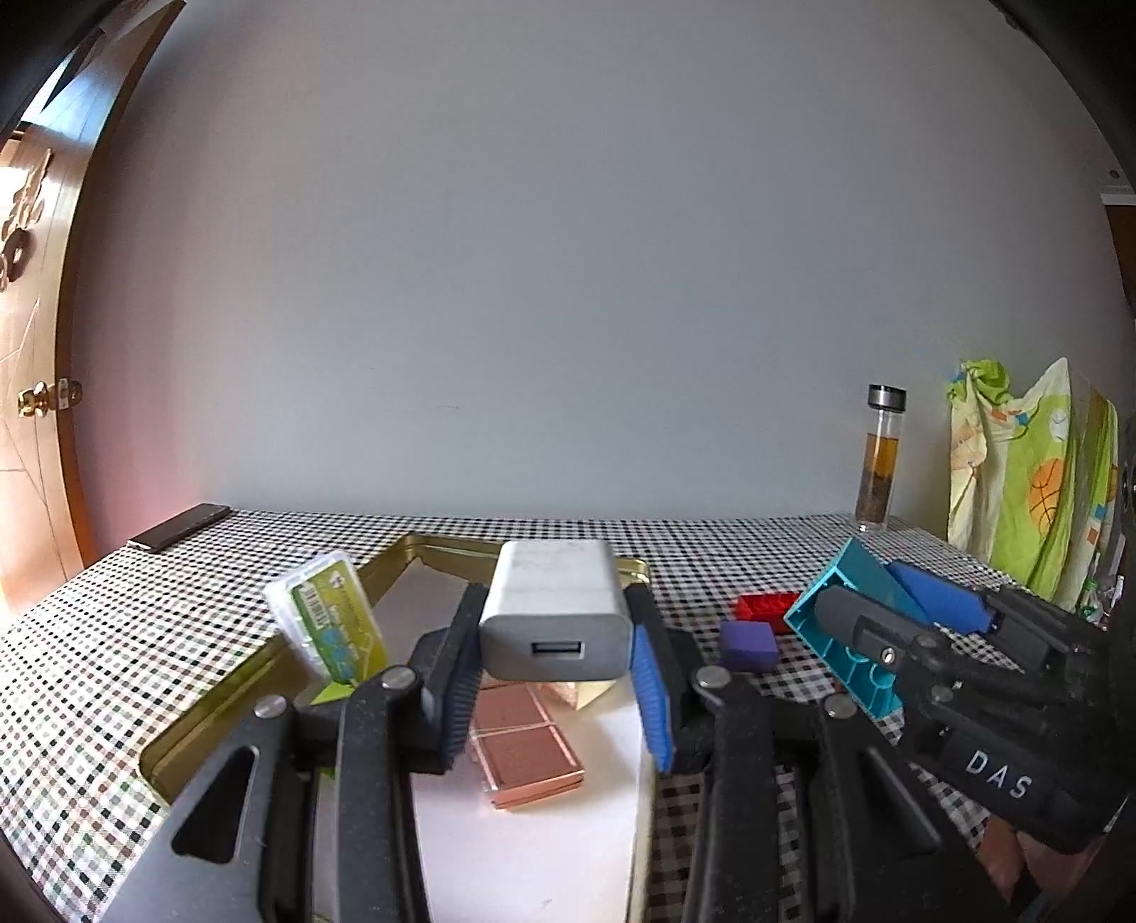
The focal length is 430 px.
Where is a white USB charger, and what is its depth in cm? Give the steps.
Location: (554, 610)
Edges: (483, 611), (628, 611)
Apparent span = 628 - 483 = 145 px
True span ≈ 3.5 cm
Distance from the camera = focal length × true span / apparent span = 430 × 3.5 / 145 = 10.4 cm
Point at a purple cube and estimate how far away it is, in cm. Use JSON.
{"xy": [749, 643], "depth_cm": 26.0}
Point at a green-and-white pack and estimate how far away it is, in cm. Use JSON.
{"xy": [329, 617], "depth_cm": 19.6}
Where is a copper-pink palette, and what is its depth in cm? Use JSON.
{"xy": [522, 738], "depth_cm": 17.9}
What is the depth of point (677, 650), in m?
0.089
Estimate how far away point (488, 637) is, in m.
0.100
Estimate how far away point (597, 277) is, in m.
0.484
